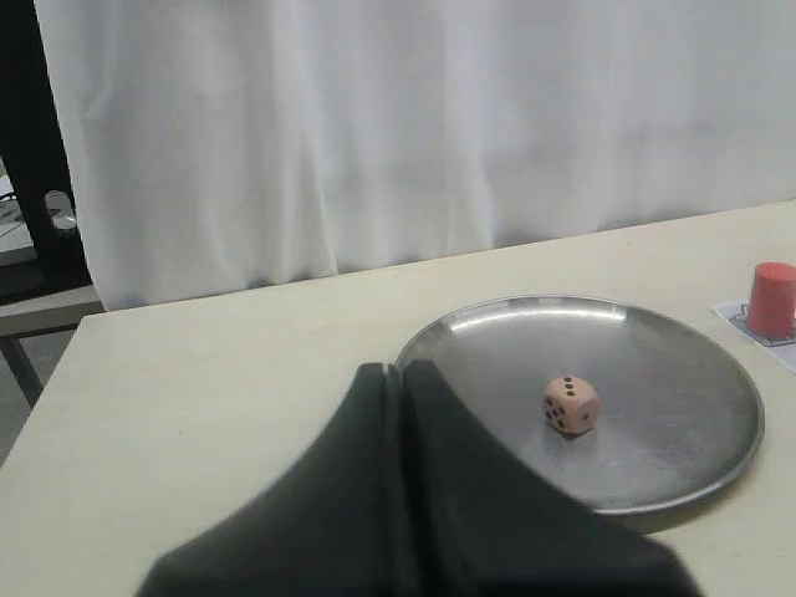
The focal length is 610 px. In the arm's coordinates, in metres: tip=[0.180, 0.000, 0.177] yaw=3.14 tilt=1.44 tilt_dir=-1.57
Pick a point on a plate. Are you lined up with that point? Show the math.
Plate: at (672, 372)
Spot straight below the gripper: below the picture
Error right in the picture ≈ 0.197 m
Error up in the picture ≈ 0.280 m
Picture right, in the arm's axes = (cos(yaw), sin(yaw)) = (cos(3.14), sin(3.14)) = (-1.000, 0.002)
Picture up, in the arm's axes = (-sin(yaw), cos(yaw)) = (-0.002, -1.000)
Move = error right × picture right + error up × picture up = 0.197 × (-1.000, 0.002) + 0.280 × (-0.002, -1.000) = (-0.198, -0.280) m
Goal = tip + move = (0.180, 0.000) + (-0.198, -0.280) = (-0.018, -0.280) m
Distance to move = √((-0.198)² + (-0.280)²) = 0.343 m
Lined up (within 0.02 m)? 0.343 ≥ 0.02, so no
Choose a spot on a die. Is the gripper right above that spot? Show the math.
Die: at (572, 403)
Spot straight below the gripper: below the picture
Error right in the picture ≈ 0.106 m
Error up in the picture ≈ 0.221 m
Picture right, in the arm's axes = (cos(yaw), sin(yaw)) = (cos(3.14), sin(3.14)) = (-1.000, 0.002)
Picture up, in the arm's axes = (-sin(yaw), cos(yaw)) = (-0.002, -1.000)
Move = error right × picture right + error up × picture up = 0.106 × (-1.000, 0.002) + 0.221 × (-0.002, -1.000) = (-0.106, -0.221) m
Goal = tip + move = (0.180, 0.000) + (-0.106, -0.221) = (0.074, -0.221) m
Distance to move = √((-0.106)² + (-0.221)²) = 0.245 m
Lined up (within 0.02 m)? 0.245 ≥ 0.02, so no
